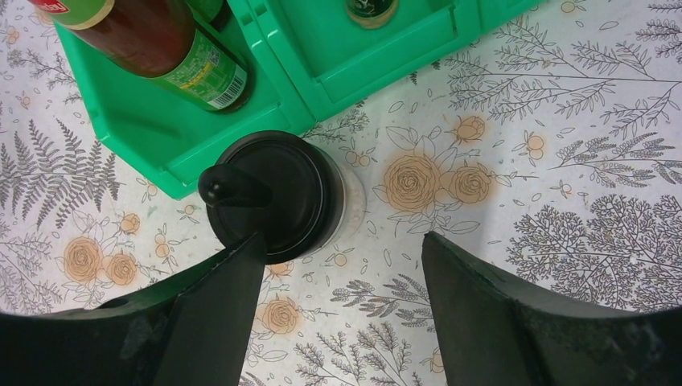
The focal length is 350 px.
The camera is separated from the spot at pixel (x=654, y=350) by 41 millimeters.
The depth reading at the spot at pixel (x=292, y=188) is 150 millimeters.
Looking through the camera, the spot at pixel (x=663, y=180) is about 224 millimeters away.
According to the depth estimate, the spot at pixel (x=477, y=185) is 245 millimeters from the camera.
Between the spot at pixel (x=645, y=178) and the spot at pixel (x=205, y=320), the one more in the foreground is the spot at pixel (x=205, y=320).
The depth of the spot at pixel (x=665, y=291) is 221 millimeters.
